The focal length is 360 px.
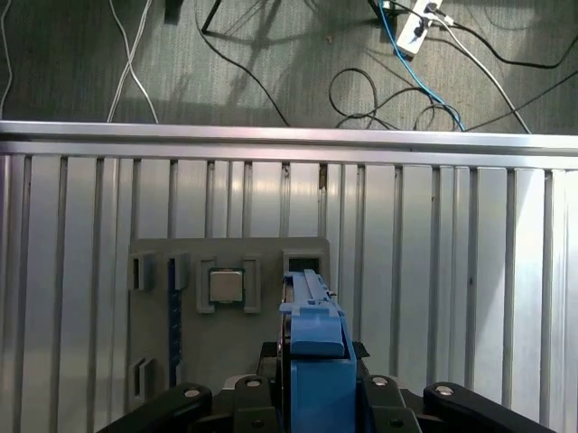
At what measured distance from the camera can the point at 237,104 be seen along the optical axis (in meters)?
1.236

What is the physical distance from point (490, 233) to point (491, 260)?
0.095 ft

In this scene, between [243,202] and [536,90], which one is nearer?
[243,202]

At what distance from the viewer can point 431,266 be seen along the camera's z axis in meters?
0.382

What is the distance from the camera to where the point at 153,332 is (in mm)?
371

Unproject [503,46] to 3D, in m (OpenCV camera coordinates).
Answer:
(0.759, -0.611, 1.241)

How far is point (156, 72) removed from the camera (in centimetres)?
124.2

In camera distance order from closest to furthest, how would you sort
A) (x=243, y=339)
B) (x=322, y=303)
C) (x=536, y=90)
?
(x=322, y=303)
(x=243, y=339)
(x=536, y=90)

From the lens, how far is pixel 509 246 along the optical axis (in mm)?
381

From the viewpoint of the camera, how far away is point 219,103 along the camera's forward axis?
123.7cm

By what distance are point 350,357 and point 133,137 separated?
1.157ft

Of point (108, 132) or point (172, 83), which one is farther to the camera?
point (172, 83)

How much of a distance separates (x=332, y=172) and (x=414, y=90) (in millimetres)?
1023

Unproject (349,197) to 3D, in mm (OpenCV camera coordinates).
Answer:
(66, -25, 381)

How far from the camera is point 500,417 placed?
9.6cm

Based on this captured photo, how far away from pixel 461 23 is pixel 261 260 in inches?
51.34

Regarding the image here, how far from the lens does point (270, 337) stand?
0.367m

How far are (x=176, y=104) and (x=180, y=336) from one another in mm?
1053

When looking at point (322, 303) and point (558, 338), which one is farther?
point (558, 338)

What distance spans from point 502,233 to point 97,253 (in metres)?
0.435

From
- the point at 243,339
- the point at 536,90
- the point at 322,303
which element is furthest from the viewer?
the point at 536,90

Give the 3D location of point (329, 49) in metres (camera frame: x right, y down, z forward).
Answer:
(0.147, -0.594, 1.235)

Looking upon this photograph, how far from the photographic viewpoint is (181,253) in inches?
14.10
